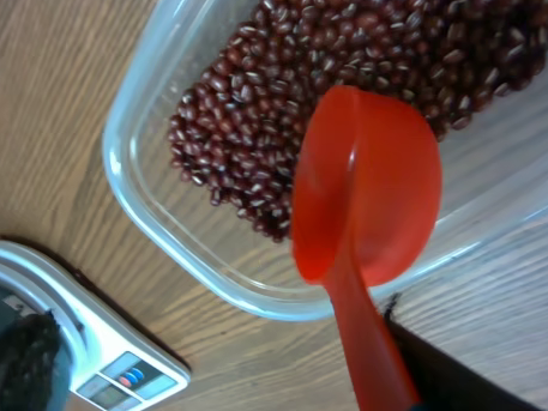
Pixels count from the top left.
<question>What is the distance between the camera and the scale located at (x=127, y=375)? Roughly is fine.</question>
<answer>approx. 35 cm</answer>
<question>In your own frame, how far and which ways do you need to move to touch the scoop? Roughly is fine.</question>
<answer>right by 4 cm, then up by 3 cm, then forward by 2 cm</answer>
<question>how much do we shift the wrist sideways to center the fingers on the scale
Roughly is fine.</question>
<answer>left by 8 cm</answer>
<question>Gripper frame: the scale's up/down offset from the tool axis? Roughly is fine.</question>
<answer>down by 23 cm</answer>
